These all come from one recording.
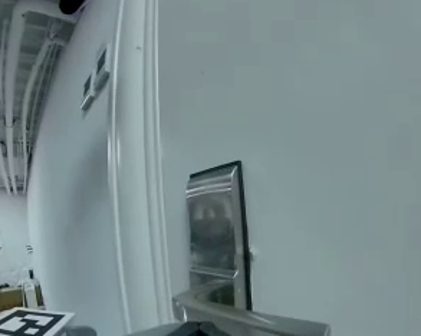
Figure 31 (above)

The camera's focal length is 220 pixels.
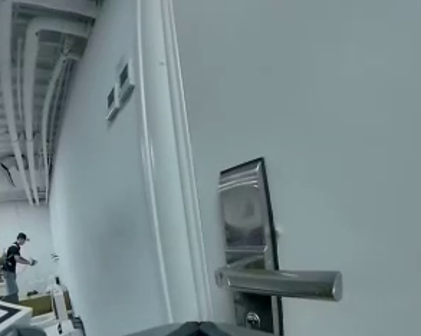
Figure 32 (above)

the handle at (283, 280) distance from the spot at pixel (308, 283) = 0.022 metres
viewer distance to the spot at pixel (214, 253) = 0.297 metres
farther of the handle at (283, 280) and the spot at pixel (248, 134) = The spot at pixel (248, 134)
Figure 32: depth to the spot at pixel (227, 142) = 0.296 metres
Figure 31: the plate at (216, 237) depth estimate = 0.200 metres
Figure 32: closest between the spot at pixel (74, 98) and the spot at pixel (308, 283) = The spot at pixel (308, 283)
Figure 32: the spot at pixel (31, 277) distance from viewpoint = 3.252 metres
